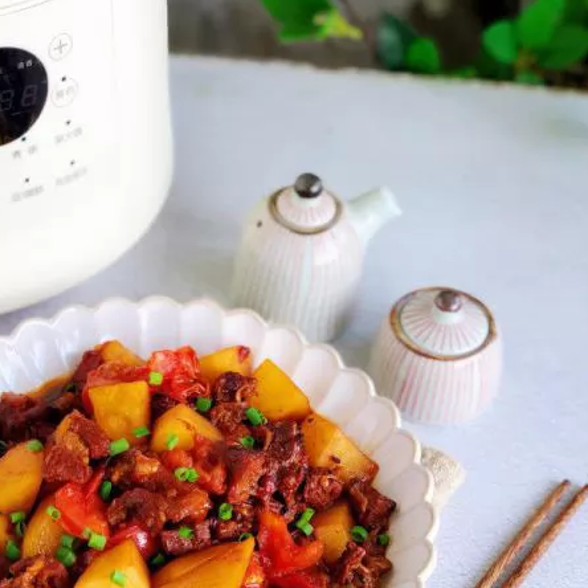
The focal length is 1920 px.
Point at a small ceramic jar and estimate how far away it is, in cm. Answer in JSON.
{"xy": [437, 356], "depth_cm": 82.5}
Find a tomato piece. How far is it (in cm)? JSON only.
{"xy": [285, 544], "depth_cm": 75.1}
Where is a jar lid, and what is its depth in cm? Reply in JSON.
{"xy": [442, 323], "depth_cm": 82.5}
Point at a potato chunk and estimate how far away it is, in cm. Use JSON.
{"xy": [201, 582], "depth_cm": 72.2}
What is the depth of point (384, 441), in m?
0.794
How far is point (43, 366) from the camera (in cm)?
83.1
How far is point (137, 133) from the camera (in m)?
0.830
